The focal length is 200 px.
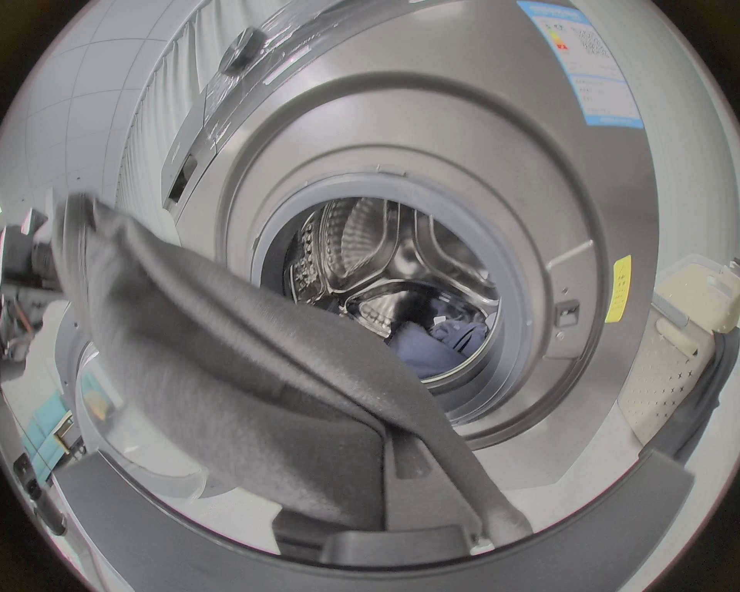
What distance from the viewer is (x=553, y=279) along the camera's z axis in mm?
119

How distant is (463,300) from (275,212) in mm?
430

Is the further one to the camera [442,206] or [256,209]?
[256,209]

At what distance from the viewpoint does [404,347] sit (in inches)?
17.01

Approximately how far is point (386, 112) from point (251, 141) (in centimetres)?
13.1

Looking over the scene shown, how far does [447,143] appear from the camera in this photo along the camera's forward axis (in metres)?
0.110

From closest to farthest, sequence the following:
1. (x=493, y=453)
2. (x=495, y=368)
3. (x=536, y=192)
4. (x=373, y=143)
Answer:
1. (x=536, y=192)
2. (x=373, y=143)
3. (x=495, y=368)
4. (x=493, y=453)

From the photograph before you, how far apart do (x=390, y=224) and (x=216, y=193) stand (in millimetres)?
331

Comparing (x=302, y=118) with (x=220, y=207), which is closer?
(x=302, y=118)

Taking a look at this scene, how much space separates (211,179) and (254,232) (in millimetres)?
93

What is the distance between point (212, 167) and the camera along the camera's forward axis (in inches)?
6.70

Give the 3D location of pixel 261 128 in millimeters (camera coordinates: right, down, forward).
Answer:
(-100, -153, 135)

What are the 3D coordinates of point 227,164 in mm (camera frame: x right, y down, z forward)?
(-154, -141, 163)

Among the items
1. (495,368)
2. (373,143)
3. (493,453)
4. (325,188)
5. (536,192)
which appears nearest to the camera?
(536,192)

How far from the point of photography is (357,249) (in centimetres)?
49.6

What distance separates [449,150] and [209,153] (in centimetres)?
25.6

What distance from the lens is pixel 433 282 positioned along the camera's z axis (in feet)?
1.491

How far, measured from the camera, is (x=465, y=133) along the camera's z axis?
0.102 metres

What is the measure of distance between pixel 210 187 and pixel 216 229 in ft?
0.180

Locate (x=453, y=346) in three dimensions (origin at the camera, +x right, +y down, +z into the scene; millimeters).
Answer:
(180, 112, 409)

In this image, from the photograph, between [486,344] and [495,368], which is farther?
[486,344]

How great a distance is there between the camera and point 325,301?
21.67 inches

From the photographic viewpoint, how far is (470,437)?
0.223 meters
